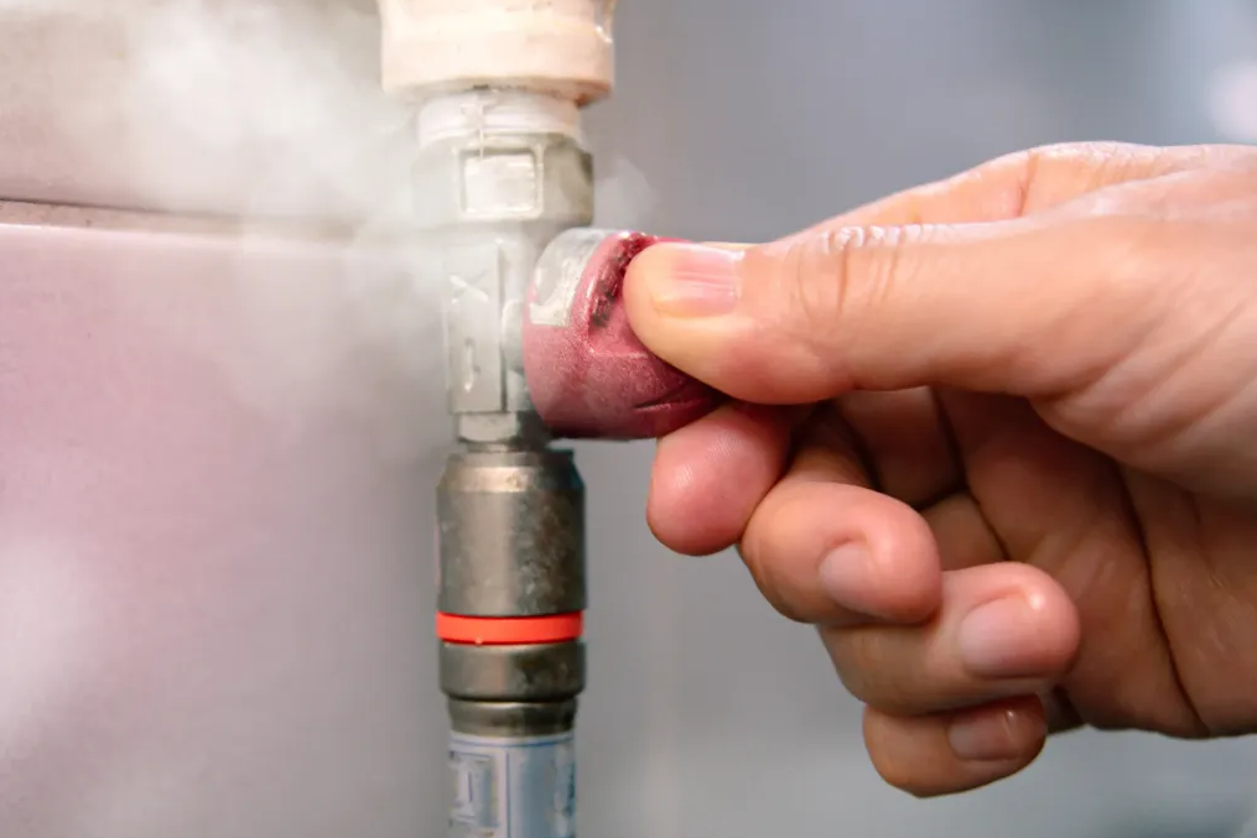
Tell me the depth offset from the red ring marking seen at (x=508, y=629) to pixel (x=398, y=631). Report lengths in inches. Format: JSON

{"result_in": 2.6}

What's the depth to pixel (x=276, y=227)? Report lengths in inches. Format: JSON

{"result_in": 13.6}

depth from camera for pixel (x=571, y=364)
Report lengths in inches. Format: JSON

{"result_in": 11.9}

How far away does pixel (x=24, y=166) sit from the point where this was shot? Report lengths in inches. Format: JSON

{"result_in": 11.9}

